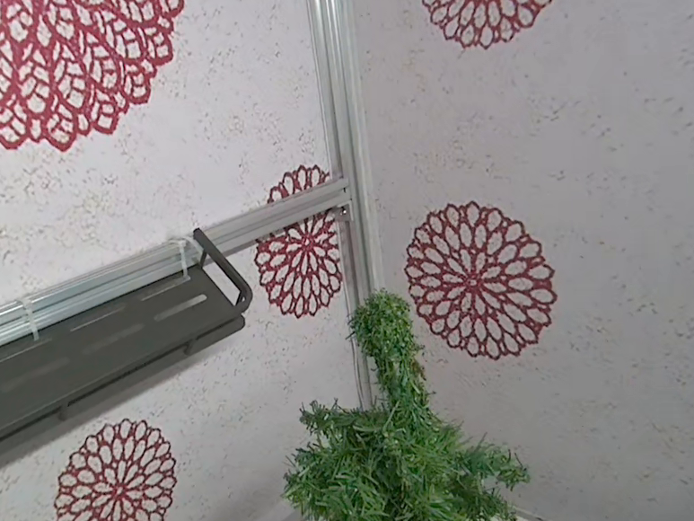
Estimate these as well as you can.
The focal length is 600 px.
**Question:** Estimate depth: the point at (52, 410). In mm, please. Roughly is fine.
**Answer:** 482 mm

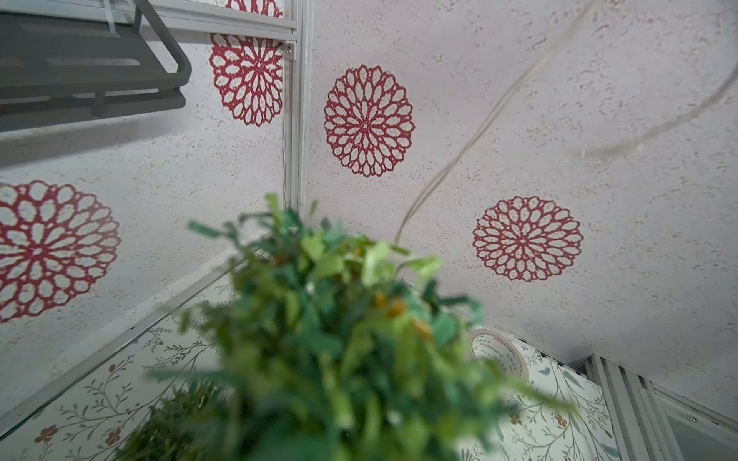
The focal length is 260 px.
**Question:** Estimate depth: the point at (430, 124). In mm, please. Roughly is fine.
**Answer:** 484 mm

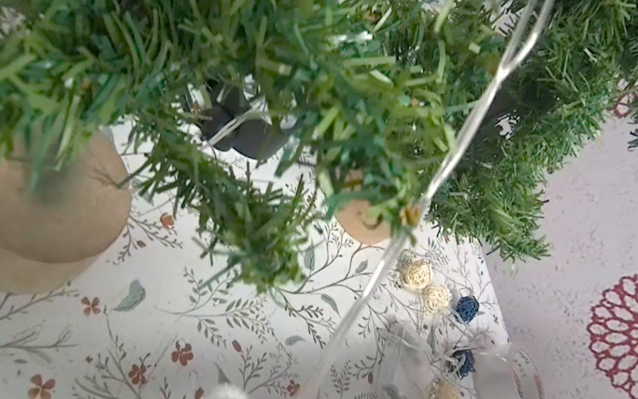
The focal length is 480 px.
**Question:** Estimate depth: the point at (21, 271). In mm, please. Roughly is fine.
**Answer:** 217 mm

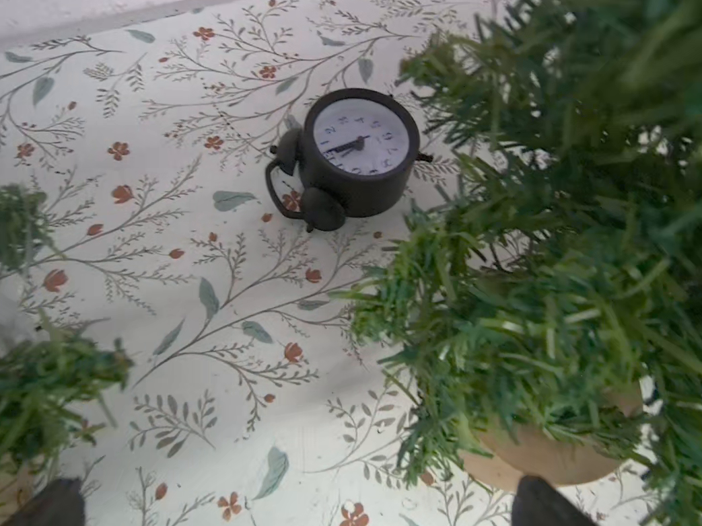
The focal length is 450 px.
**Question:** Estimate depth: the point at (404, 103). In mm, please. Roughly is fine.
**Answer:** 391 mm

